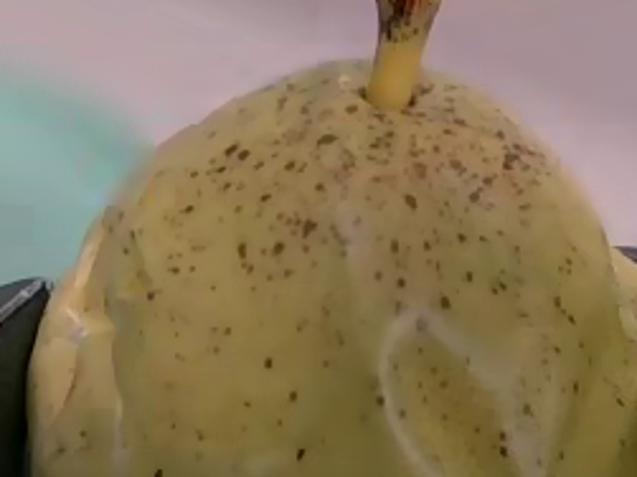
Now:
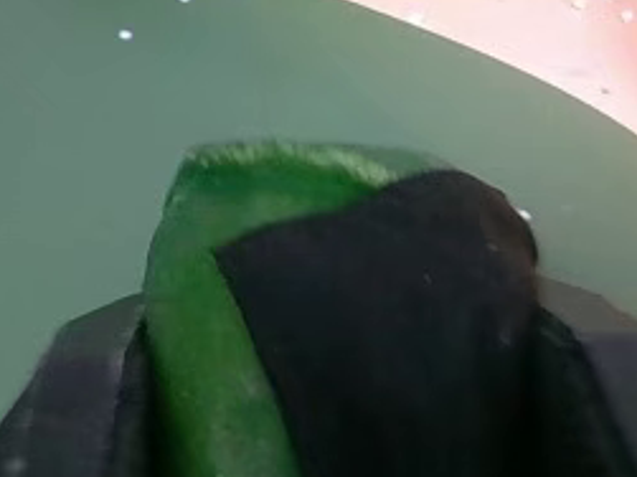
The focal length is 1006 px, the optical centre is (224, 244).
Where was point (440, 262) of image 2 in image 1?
moved
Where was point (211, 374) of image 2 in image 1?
moved
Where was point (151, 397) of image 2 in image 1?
on the gripper
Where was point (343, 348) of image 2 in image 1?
moved
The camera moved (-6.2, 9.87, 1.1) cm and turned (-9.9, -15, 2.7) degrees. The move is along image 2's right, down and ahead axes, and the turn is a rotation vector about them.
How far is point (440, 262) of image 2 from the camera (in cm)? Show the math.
Same point in image 1: it moved, so can't triangulate
Estimated depth ≈ 7.5 cm
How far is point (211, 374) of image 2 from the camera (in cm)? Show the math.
Same point in image 1: it moved, so can't triangulate
Estimated depth ≈ 7.6 cm
